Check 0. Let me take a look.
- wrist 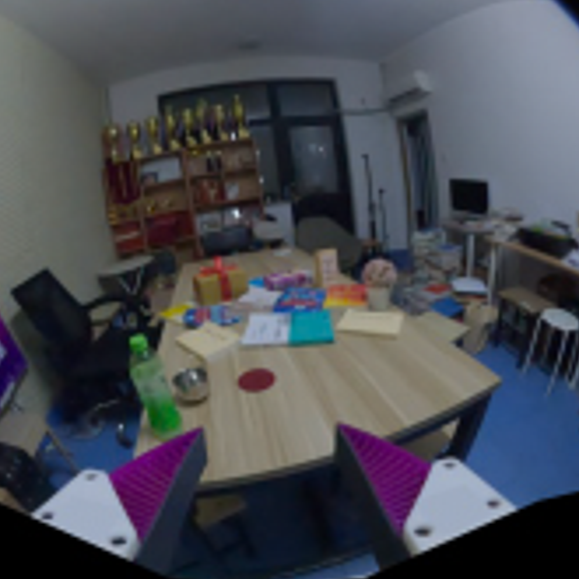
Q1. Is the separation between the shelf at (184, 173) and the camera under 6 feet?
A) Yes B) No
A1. B)

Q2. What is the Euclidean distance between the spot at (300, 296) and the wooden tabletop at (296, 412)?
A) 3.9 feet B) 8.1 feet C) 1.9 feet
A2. C)

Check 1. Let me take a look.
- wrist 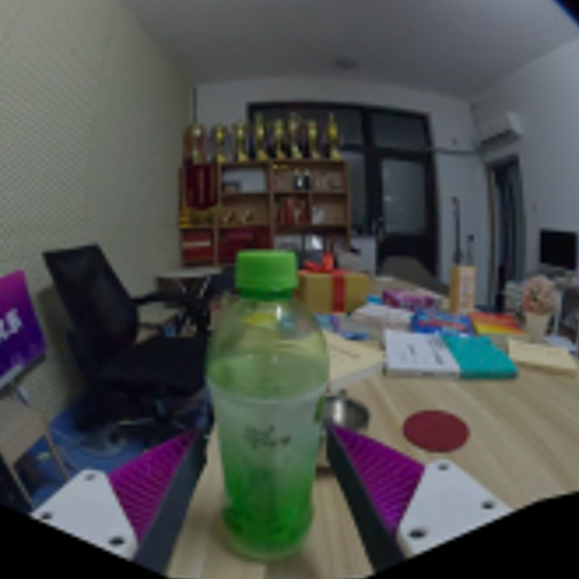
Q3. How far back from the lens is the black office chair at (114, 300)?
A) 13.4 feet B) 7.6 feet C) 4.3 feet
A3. C)

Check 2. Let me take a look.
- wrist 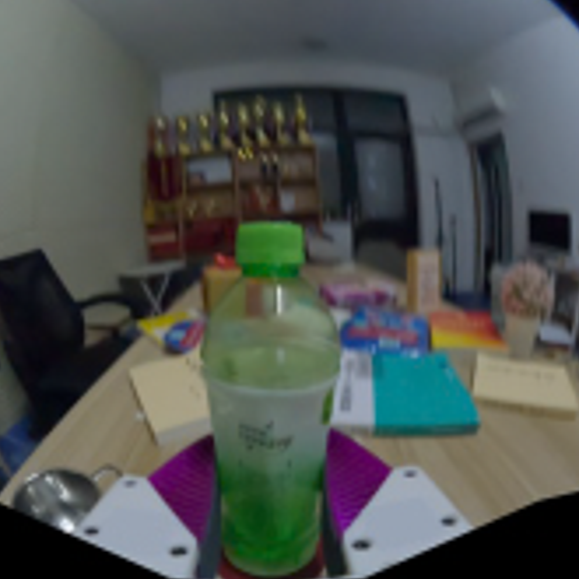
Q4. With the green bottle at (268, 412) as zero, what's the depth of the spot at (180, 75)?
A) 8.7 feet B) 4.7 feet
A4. A)

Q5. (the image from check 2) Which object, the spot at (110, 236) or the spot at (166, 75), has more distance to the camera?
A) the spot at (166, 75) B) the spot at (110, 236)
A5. A)

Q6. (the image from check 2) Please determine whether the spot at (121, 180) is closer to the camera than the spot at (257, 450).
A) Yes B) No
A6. B)

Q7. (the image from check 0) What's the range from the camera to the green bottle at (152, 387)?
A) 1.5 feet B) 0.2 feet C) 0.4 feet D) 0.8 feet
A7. A)

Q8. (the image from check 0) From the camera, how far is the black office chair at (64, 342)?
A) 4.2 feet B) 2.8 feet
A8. A)

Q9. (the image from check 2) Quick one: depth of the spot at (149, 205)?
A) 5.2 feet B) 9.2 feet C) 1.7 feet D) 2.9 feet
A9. B)

